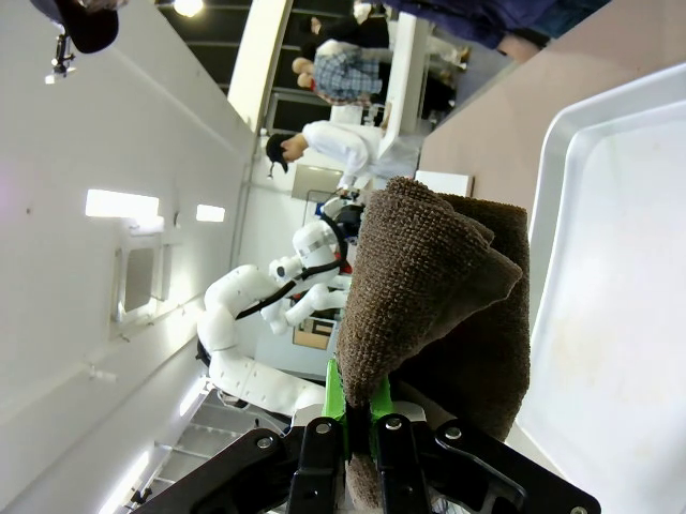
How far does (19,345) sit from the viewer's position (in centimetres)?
156.0

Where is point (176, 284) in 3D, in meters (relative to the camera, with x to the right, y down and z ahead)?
(-1.710, 0.217, 3.792)

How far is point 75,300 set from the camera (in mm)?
2101

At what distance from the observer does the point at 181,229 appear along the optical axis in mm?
3721

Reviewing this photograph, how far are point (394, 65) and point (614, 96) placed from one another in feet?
6.569

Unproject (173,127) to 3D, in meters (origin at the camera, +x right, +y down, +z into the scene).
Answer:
(-1.502, -1.198, 3.115)

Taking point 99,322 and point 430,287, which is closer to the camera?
point 430,287

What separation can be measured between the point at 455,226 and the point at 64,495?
3.075 m

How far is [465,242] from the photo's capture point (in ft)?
0.346

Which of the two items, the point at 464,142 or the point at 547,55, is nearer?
the point at 547,55

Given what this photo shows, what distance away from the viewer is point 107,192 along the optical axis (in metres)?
2.323

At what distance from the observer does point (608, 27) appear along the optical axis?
278 millimetres

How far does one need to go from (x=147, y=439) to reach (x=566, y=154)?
4094 mm

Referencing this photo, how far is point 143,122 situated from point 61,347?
1.738 meters

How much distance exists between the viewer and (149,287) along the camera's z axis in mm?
3171

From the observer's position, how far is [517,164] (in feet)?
1.621

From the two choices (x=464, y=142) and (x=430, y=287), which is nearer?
(x=430, y=287)
